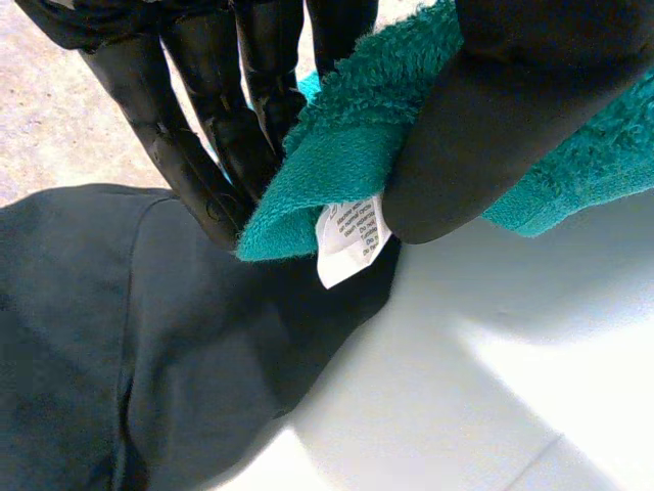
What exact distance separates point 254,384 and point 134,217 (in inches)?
4.09

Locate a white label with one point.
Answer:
[347,240]

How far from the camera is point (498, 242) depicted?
0.558ft

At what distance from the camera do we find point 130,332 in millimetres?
185

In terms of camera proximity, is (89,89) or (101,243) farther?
(89,89)

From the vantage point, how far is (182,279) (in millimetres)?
190

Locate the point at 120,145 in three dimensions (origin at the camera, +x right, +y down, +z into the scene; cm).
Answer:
(-27.1, -13.4, 51.9)

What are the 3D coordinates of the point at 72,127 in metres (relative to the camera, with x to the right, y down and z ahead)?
(-0.318, -0.151, 0.494)

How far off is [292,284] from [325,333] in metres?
0.03

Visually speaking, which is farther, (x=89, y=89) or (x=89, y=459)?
(x=89, y=89)

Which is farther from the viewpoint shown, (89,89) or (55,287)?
(89,89)

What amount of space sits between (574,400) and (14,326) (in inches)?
9.24

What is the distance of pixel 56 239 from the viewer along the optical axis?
201 mm

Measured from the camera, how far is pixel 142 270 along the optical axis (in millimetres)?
193

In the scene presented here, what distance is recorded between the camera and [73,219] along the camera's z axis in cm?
20.5

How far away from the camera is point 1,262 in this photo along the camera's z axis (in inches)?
7.77

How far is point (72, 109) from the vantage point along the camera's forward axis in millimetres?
486
